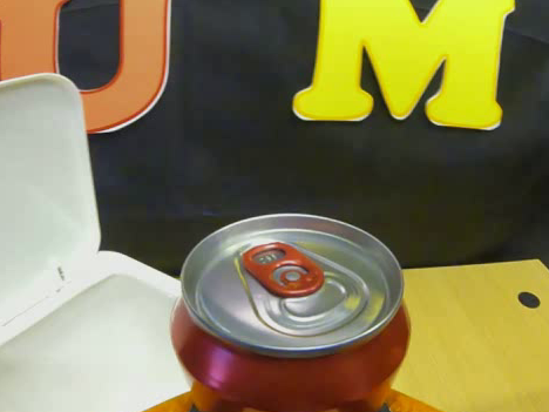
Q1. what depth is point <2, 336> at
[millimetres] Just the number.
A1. 218

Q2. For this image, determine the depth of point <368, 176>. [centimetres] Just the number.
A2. 55.6

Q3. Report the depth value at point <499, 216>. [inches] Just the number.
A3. 25.0

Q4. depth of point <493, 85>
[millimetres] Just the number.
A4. 487

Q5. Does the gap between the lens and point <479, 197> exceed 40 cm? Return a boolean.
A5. true

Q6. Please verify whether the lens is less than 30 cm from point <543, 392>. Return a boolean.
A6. false

